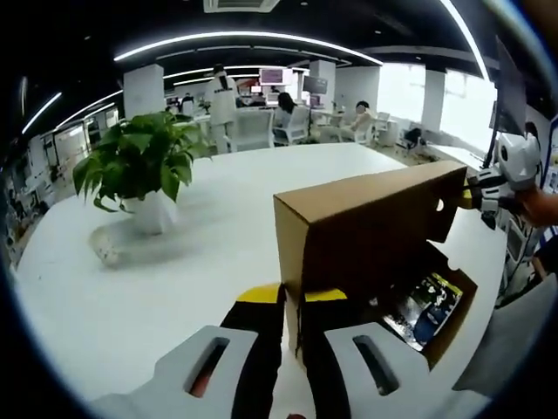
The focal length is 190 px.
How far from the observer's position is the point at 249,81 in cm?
546.8

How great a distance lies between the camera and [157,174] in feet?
1.037

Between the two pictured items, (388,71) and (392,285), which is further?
(388,71)

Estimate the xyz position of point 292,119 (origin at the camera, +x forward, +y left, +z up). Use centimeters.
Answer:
(262.8, -8.3, 128.1)

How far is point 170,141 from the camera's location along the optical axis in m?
0.343

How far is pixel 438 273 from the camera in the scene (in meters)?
0.236

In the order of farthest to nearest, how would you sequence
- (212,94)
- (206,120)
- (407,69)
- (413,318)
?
(407,69) → (206,120) → (212,94) → (413,318)

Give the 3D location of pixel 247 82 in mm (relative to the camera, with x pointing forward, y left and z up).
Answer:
(5455, 1413, 4272)

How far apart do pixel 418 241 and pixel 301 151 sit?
0.815 meters

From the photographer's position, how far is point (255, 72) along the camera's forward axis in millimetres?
5460

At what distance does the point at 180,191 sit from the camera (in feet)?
1.943

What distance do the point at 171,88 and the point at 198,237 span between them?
270.64 inches

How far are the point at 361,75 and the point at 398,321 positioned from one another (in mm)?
7072

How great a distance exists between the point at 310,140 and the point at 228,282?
3.754 m

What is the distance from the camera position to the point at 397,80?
3.964 metres

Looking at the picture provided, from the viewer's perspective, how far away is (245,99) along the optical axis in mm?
4953

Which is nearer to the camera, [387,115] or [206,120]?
[206,120]

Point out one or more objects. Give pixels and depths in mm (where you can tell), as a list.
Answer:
- potted green plant (139,166): 278 mm
- brown cardboard shoe box (456,325)
- white table (131,288)
